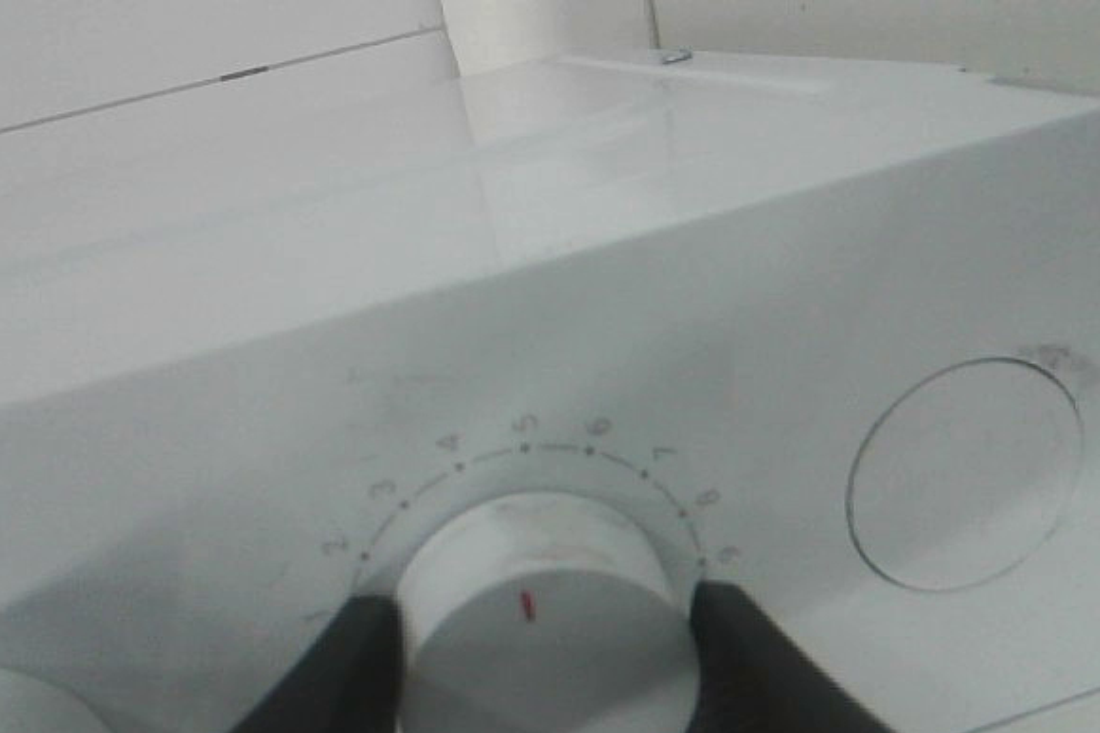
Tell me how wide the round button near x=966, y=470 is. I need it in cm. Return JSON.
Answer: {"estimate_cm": 3.4}
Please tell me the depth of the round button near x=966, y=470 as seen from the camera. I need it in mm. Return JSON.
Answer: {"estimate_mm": 125}
